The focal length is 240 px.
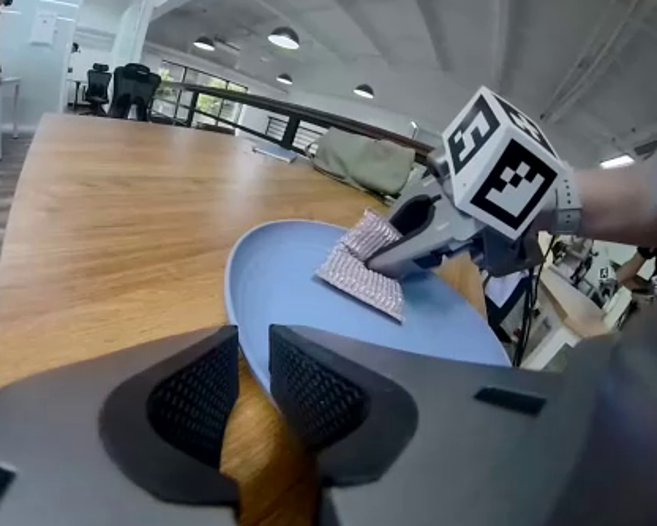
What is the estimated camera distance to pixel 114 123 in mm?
396

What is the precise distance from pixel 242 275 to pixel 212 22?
6.399m

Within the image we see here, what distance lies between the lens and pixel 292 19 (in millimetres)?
3163

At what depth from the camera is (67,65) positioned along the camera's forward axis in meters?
1.103

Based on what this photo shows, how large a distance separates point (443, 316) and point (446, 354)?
48mm

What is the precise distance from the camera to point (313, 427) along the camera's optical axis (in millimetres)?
91

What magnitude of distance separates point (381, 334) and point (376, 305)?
0.027m

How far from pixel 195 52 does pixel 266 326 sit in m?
6.572

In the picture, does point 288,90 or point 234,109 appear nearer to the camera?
point 234,109

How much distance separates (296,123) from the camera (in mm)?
1139

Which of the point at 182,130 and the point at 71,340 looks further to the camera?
the point at 182,130

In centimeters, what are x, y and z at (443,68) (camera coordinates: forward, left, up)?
(389.8, -264.6, 373.1)

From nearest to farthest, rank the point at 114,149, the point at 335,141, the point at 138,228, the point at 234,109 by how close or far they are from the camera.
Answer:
1. the point at 138,228
2. the point at 114,149
3. the point at 335,141
4. the point at 234,109

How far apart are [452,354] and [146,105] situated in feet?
9.229

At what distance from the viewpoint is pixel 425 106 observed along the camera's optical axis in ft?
14.926

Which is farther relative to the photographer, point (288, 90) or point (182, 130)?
point (288, 90)

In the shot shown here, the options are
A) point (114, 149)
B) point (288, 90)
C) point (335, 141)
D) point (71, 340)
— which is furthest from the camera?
point (288, 90)

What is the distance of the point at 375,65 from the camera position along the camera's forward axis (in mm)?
4380

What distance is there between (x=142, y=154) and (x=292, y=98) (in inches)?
243.97

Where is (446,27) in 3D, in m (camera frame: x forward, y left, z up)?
(2.662, -2.203, 3.486)

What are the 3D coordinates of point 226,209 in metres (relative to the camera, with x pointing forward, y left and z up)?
(0.282, 0.130, 0.067)

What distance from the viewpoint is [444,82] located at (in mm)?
4150

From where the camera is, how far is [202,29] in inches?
126.39
